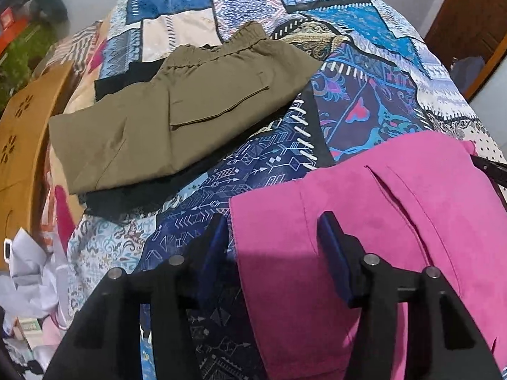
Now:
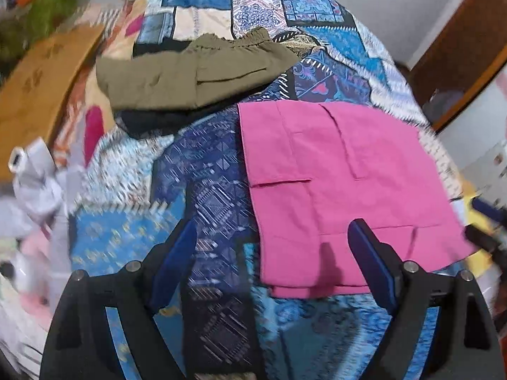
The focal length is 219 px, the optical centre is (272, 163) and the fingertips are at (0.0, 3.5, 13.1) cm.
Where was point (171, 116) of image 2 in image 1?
[146, 188]
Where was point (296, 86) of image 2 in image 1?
[321, 118]
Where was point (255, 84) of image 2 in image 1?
[256, 117]
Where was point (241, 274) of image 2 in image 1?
out of view
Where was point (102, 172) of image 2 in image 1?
[83, 280]
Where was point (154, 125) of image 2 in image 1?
[128, 204]
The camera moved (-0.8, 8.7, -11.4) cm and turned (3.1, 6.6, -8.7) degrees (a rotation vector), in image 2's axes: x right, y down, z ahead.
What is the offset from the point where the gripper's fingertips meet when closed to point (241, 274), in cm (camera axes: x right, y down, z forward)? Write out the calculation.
In image 1: out of view, so can't triangulate
Estimated depth ≈ 13.9 cm
Right of the camera ≈ -2.2 cm
Down from the camera ≈ 7.8 cm
From the fingertips = (right, down, depth) - fingertips = (-2.2, 7.8, 13.9) - (0.0, 3.5, 13.1) = (-2.2, 4.3, 0.8) cm
Would closing now pinch that exact spot? no
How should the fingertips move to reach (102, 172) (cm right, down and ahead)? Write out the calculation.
In image 1: (83, 280)
Lens distortion: too large to triangulate
Estimated depth ≈ 22.2 cm
Right of the camera ≈ -22.3 cm
Down from the camera ≈ 1.2 cm
From the fingertips = (right, down, depth) - fingertips = (-22.3, 1.2, 22.2) - (0.0, 3.5, 13.1) = (-22.3, -2.3, 9.1) cm
Would closing now pinch that exact spot? no
